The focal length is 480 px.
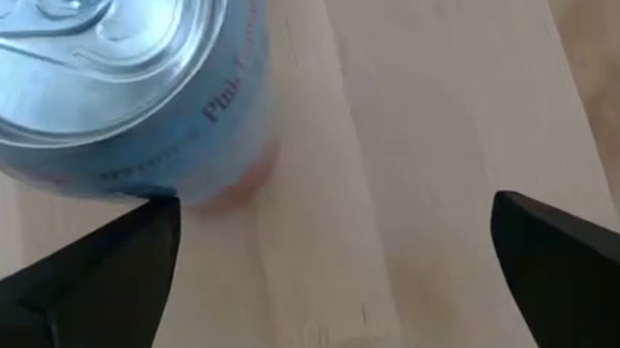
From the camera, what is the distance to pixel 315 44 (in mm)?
199

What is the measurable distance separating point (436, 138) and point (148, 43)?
0.134m

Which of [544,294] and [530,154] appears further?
[530,154]

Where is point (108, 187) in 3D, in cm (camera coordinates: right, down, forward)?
(-4.1, 0.3, 9.6)

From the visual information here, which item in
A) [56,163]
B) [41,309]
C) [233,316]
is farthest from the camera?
[233,316]

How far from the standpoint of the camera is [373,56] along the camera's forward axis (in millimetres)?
199

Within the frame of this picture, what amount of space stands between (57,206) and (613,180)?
0.731 feet

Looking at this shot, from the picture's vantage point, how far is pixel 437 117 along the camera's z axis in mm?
196

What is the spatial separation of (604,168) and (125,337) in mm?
188

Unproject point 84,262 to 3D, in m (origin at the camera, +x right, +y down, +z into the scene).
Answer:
(-0.035, 0.014, 0.073)

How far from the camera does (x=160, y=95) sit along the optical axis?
8.7cm

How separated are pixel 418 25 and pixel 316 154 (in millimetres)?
71

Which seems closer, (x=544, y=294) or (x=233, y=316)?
(x=544, y=294)

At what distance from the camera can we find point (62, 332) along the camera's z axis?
6.4 centimetres

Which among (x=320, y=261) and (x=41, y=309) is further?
(x=320, y=261)

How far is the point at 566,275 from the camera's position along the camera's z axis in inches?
3.29

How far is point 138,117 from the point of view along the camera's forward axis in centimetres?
8.6

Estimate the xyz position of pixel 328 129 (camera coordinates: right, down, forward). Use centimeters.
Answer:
(0.7, -1.8, 19.5)

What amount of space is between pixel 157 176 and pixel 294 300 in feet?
0.341

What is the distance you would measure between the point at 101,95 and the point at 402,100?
0.134 metres

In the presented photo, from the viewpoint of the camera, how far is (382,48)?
0.199 meters

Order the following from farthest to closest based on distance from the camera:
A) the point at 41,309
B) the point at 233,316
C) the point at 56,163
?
the point at 233,316 → the point at 56,163 → the point at 41,309

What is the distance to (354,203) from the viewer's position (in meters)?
0.191
